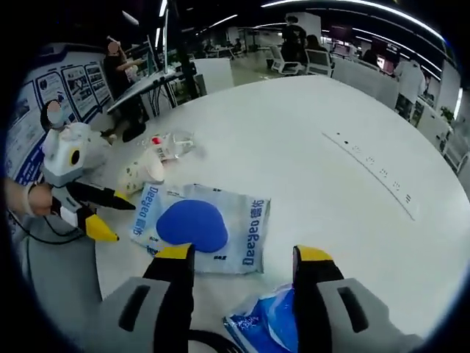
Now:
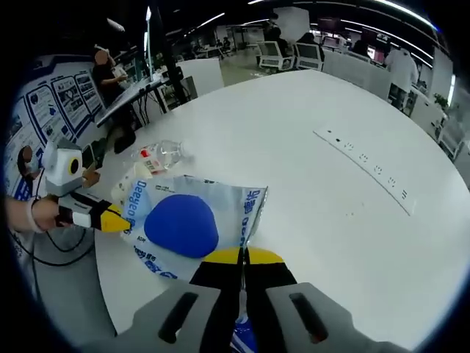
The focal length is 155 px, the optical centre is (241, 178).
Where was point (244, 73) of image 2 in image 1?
[254, 74]
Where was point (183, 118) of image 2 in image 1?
[193, 114]
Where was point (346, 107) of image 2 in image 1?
[354, 113]
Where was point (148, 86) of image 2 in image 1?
[162, 78]
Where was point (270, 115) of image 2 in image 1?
[281, 115]
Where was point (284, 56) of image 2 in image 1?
[294, 61]
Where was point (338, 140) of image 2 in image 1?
[346, 142]
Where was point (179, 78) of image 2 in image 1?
[192, 73]
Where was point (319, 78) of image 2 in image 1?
[328, 84]
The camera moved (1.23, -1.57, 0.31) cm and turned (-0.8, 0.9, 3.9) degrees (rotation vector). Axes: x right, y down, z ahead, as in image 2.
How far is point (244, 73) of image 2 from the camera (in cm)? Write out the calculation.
In image 1: (254, 74)
Lens distortion: too large to triangulate
Depth by eye ≈ 321.9 cm
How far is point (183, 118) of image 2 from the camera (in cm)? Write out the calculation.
In image 1: (193, 114)
Lens distortion: too large to triangulate
Depth by eye ≈ 44.5 cm
